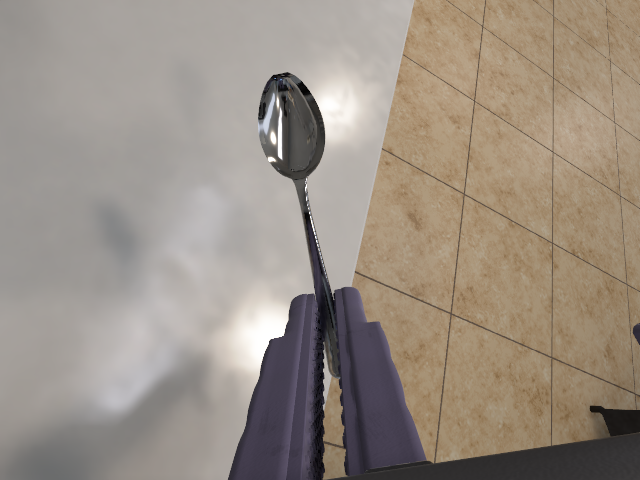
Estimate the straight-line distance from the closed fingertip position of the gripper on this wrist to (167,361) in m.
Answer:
0.124

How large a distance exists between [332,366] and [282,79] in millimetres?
131

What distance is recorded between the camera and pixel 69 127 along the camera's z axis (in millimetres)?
286

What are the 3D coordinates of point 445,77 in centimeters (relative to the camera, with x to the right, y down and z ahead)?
(56.8, -73.6, 199.0)

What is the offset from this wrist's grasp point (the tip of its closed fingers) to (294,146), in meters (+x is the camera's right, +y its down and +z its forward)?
(-0.015, -0.077, -0.009)

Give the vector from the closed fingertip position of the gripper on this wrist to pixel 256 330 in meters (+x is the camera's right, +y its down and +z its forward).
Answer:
(-0.048, 0.027, 0.096)

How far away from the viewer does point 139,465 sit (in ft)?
0.812

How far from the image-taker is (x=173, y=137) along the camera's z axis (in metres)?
0.317

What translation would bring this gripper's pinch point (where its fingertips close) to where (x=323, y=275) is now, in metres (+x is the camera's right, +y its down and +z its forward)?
(-0.002, -0.019, -0.009)

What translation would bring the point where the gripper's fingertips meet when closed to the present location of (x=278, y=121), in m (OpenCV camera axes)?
(-0.022, -0.088, -0.010)

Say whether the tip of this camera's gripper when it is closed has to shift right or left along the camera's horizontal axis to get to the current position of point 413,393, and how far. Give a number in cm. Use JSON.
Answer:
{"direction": "right", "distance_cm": 29.7}

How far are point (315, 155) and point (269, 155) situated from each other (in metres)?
0.020

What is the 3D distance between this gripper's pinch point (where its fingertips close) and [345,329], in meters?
0.049

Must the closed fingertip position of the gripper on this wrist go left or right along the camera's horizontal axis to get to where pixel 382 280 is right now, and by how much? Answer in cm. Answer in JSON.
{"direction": "right", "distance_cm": 20.8}

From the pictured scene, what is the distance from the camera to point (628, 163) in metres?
2.517

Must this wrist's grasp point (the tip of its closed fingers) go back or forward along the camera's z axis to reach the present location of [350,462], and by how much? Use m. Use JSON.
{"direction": "back", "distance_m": 0.114}

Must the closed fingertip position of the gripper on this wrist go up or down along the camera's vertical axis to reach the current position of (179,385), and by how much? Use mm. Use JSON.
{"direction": "down", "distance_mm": 54}

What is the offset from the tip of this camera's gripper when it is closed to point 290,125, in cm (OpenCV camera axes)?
(-1.7, -8.6, -0.9)

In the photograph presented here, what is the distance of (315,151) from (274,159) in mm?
18

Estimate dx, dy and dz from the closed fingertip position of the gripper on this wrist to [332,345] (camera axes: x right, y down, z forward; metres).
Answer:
(0.002, 0.014, 0.000)
